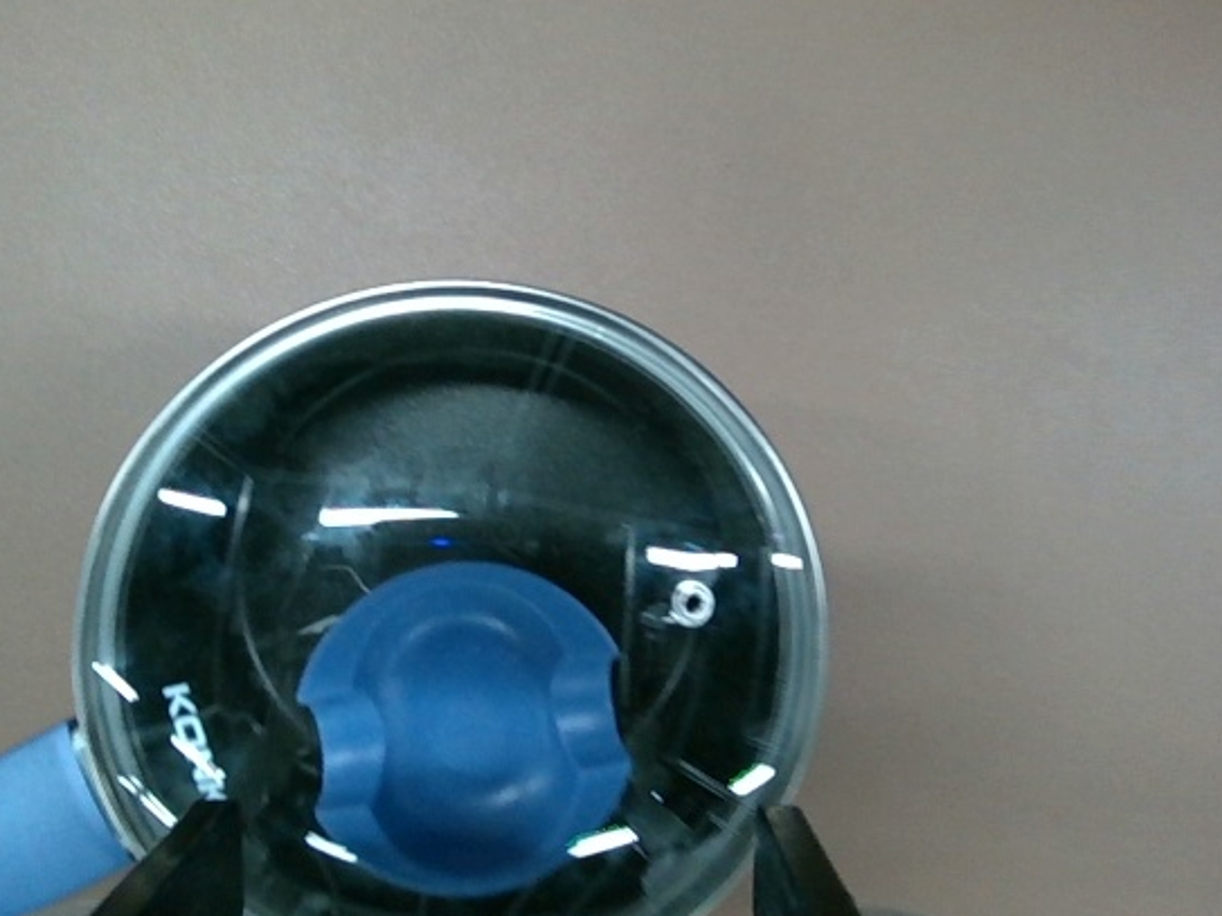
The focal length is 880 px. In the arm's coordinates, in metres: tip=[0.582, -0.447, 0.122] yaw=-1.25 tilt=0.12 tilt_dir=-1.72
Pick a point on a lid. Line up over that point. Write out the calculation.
Lid: at (455, 584)
Going straight down, the gripper lands at: (501, 821)
Offset right in the image ≈ -0.006 m
Offset up in the image ≈ 0.044 m
Image right, in the arm's axes = (cos(yaw), sin(yaw)) = (cos(-1.25), sin(-1.25)) = (0.315, -0.949)
Image up, in the arm's axes = (-sin(yaw), cos(yaw)) = (0.949, 0.315)
Move = offset right × image right + offset up × image up = -0.006 × (0.315, -0.949) + 0.044 × (0.949, 0.315) = (0.040, 0.020) m
New position = tip + move = (0.582, -0.447) + (0.040, 0.020) = (0.622, -0.427) m
Distance to move = √(0.040² + 0.020²) = 0.045 m
Lined up to begin with (within 0.02 m)? 0.045 ≥ 0.02, so no
